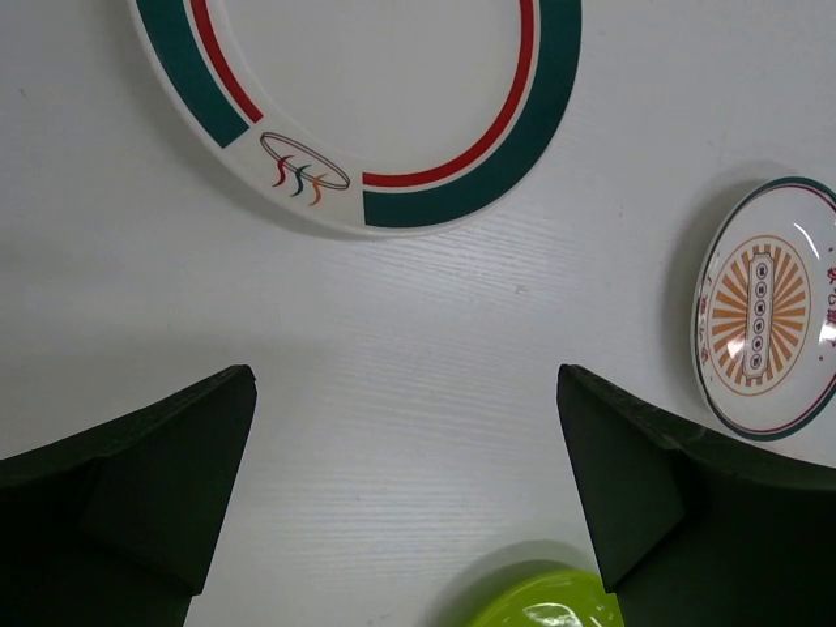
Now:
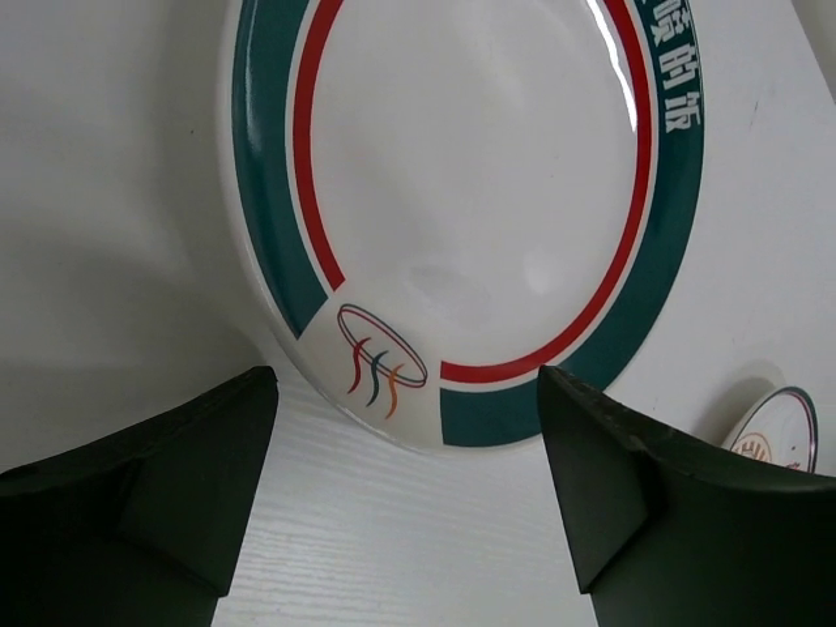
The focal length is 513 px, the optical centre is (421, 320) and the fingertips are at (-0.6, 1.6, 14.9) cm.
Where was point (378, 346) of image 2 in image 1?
[301, 161]
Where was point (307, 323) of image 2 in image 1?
[231, 141]
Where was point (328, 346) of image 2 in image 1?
[253, 157]
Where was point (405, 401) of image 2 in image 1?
[329, 197]
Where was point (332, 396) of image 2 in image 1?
[258, 187]
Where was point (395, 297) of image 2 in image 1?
[313, 129]
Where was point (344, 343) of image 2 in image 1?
[268, 157]
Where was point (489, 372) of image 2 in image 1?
[406, 179]
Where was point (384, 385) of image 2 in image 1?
[308, 186]
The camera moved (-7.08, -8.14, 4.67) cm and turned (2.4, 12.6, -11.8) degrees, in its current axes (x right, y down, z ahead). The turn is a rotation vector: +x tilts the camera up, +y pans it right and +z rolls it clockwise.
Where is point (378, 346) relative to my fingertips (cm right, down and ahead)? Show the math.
Same point in image 1: (301, 161)
Lens distortion: small
With the camera's turn undone = (301, 161) rotated by (-2.4, -12.6, 11.8) degrees = (213, 139)
Disparity in y = 139 − 346 = -207 px
Pixels from centre = 139 − 320 = -181 px
Depth = (focal length × move down − pixels from centre × move ahead) / disparity = (513 × (-8.14) − (-181) × 4.67) / (-207) = (-4175.82 − (-845.27)) / (-207) = -3330.55 / (-207) = 16.1 cm
Right of the camera = (x − centre x) × depth / focal length = (378 − 421) × 16.1 / 513 = -1.3 cm
Down from the camera = (y − centre y) × depth / focal length = (346 − 320) × 16.1 / 513 = 0.8 cm
Offset = (right, down, depth) − fingertips = (-1.3, 0.8, 16.1) − (-0.6, 1.6, 14.9) = (-0.7, -0.8, 1.2) cm
Is that point where the fingertips would close? maybe
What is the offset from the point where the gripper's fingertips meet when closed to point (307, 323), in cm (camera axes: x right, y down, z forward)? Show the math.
Same point in image 1: (231, 141)
Lens distortion: small
With the camera's turn undone = (231, 141) rotated by (-2.4, -12.6, 11.8) degrees = (139, 97)
Disparity in y = 97 − 323 = -226 px
Pixels from centre = 97 − 320 = -223 px
Depth = (focal length × move down − pixels from centre × move ahead) / disparity = (513 × (-8.14) − (-223) × 4.67) / (-226) = (-4175.82 − (-1041.41)) / (-226) = -3134.41 / (-226) = 13.9 cm
Right of the camera = (x − centre x) × depth / focal length = (307 − 421) × 13.9 / 513 = -3.1 cm
Down from the camera = (y − centre y) × depth / focal length = (323 − 320) × 13.9 / 513 = 0.1 cm
Offset = (right, down, depth) − fingertips = (-3.1, 0.1, 13.9) − (-0.6, 1.6, 14.9) = (-2.5, -1.5, -1.0) cm
Is that point where the fingertips would close? no
